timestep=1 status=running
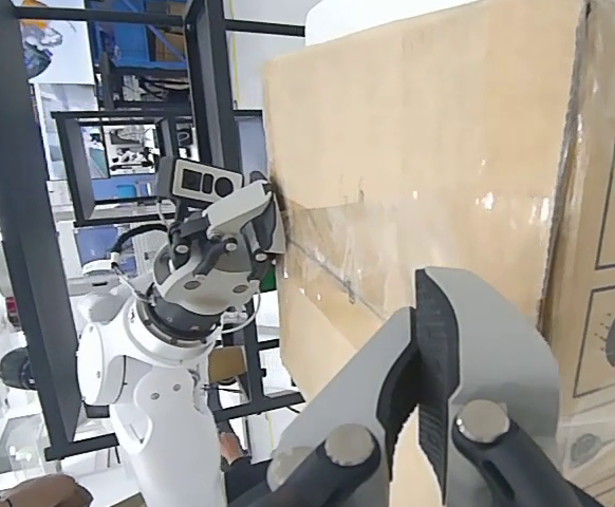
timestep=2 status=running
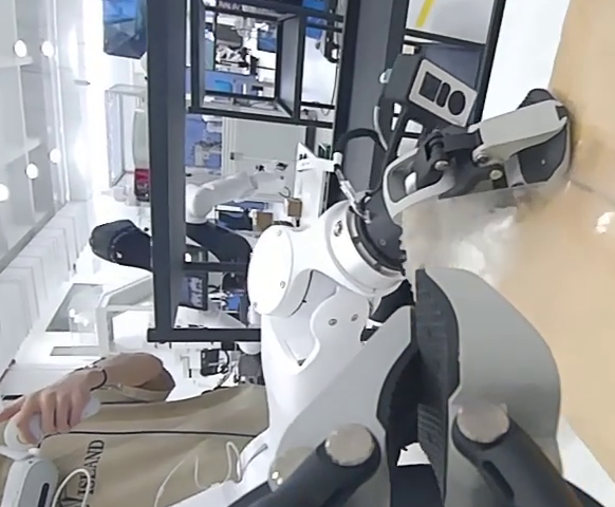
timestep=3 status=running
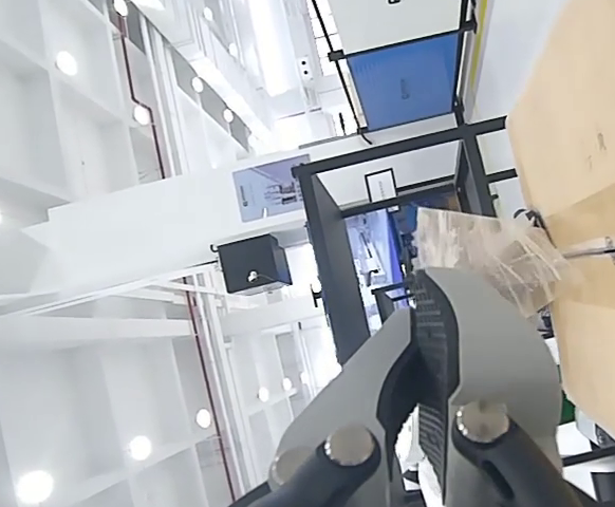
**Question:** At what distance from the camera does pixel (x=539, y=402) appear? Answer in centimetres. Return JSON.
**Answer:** {"value_cm": 8.3}

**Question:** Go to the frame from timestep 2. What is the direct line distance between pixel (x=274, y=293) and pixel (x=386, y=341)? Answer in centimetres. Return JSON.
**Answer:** {"value_cm": 30.3}

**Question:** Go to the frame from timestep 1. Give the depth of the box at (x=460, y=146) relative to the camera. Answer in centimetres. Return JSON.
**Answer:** {"value_cm": 14.9}

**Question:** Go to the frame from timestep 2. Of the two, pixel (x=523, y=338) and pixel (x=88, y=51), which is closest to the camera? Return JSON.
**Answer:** {"value": "pixel (x=523, y=338)"}

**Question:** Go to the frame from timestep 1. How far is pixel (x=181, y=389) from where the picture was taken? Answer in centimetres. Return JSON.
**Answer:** {"value_cm": 47.6}

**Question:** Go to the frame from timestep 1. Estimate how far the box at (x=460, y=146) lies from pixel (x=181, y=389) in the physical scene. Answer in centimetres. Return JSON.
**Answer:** {"value_cm": 39.3}

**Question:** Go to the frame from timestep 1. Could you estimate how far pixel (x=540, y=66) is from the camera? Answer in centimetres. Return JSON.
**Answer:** {"value_cm": 11.1}

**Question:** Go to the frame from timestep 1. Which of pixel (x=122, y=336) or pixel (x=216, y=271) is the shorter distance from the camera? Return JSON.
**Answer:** {"value": "pixel (x=216, y=271)"}

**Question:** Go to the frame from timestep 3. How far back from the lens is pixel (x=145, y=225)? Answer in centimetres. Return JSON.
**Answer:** {"value_cm": 412.9}

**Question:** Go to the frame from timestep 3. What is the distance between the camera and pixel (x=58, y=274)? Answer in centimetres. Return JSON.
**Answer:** {"value_cm": 417.9}

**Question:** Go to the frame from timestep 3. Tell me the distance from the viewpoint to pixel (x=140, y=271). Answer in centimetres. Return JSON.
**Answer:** {"value_cm": 405.6}

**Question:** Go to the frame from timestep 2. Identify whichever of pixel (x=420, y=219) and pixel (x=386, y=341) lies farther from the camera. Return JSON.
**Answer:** {"value": "pixel (x=420, y=219)"}

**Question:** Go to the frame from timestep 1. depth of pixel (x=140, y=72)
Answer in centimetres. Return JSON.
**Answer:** {"value_cm": 348.2}

